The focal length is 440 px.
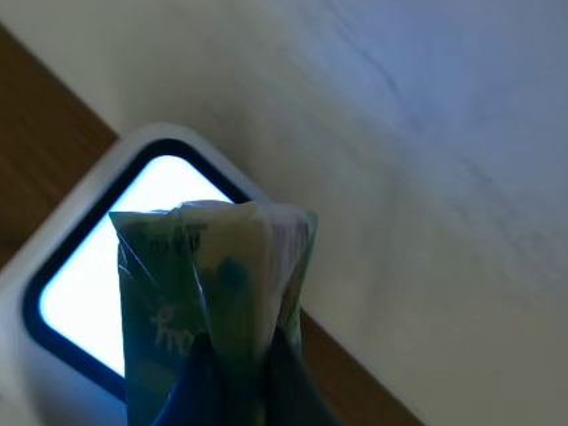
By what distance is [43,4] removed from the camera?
201 mm

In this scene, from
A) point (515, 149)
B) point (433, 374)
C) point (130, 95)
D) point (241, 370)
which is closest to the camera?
point (241, 370)

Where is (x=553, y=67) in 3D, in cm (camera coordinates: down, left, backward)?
(-4.9, -8.9, -15.6)

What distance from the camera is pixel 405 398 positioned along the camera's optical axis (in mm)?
324

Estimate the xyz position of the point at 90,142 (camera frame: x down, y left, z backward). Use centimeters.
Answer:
(-3.9, 10.7, -22.9)

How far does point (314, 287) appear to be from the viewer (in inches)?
10.95

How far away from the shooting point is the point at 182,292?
9.4 cm

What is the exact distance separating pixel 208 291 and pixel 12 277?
75 millimetres

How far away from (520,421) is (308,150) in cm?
22.6

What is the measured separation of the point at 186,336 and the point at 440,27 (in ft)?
0.441

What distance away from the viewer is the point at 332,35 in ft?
0.560

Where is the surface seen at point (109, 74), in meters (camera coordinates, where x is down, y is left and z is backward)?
(-0.072, 0.091, -0.216)

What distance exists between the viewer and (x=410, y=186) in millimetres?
205

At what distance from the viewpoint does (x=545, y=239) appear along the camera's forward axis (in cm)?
20.0

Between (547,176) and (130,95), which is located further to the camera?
(130,95)

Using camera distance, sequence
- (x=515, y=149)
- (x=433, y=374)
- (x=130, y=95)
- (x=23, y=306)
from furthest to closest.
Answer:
(x=433, y=374), (x=130, y=95), (x=515, y=149), (x=23, y=306)

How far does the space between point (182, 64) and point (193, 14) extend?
0.084 feet

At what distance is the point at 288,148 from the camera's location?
0.213 metres

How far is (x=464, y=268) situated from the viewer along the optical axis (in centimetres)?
22.7

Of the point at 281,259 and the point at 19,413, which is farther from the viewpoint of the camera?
the point at 19,413

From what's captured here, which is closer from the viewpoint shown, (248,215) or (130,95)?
(248,215)

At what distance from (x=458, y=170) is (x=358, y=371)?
17.6 centimetres

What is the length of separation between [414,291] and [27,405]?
0.643ft
